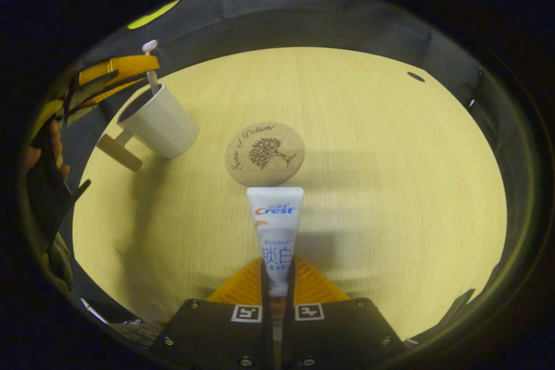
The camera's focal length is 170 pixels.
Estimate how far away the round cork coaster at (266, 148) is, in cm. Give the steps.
Actual span: about 7.8 cm
Opposite edges: (225, 155), (304, 153)
Apparent span = sqrt((304 - 225)^2 + (155 - 153)^2) = 79 px
Distance from the camera = focal length * actual span / apparent span = 170 * 7.8 / 79 = 16.8 cm
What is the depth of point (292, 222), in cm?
12.3
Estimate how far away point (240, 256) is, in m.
0.14
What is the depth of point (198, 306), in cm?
6.2
